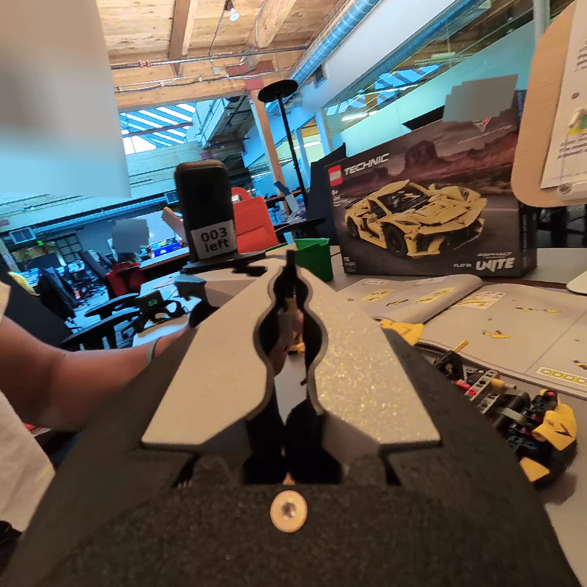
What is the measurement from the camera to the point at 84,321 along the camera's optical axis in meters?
3.870

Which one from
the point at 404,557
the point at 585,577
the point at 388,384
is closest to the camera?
the point at 404,557

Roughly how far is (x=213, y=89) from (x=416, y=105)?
126.29 inches

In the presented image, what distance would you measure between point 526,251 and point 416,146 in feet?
0.815

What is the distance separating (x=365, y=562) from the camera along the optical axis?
0.043 meters

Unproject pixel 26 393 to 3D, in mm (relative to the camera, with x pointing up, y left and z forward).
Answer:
(-117, 312, 354)

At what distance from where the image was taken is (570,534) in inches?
6.28

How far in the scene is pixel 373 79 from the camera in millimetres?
4942

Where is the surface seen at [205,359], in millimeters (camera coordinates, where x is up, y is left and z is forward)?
(-18, 24, 84)

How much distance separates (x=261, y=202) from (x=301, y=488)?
4.216 ft

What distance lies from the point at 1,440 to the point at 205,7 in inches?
210.92

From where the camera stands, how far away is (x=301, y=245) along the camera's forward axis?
903 millimetres

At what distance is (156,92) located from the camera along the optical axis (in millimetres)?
4722

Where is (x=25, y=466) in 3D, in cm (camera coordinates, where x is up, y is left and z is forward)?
(-14.7, 22.6, 25.4)

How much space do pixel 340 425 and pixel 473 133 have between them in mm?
544

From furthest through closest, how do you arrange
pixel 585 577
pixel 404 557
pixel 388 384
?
pixel 585 577 → pixel 388 384 → pixel 404 557

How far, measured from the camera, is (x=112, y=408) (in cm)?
7.0

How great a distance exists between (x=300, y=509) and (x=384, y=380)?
1.48 inches

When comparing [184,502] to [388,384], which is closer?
[184,502]

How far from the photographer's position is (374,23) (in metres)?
4.253

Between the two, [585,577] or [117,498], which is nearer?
[117,498]

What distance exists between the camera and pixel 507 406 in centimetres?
21.8

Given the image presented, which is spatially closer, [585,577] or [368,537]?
[368,537]
